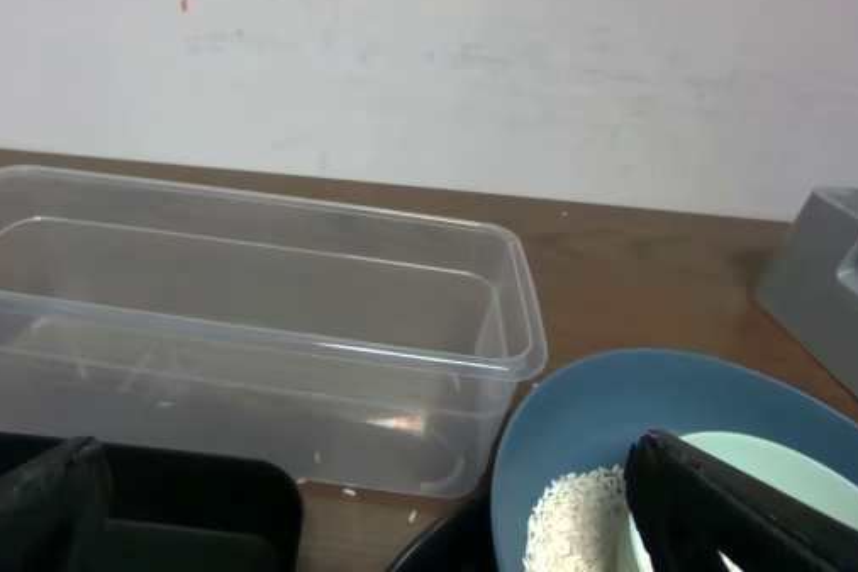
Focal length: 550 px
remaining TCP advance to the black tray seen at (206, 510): 101 millimetres
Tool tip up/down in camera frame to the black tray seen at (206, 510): down
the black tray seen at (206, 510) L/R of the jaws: left
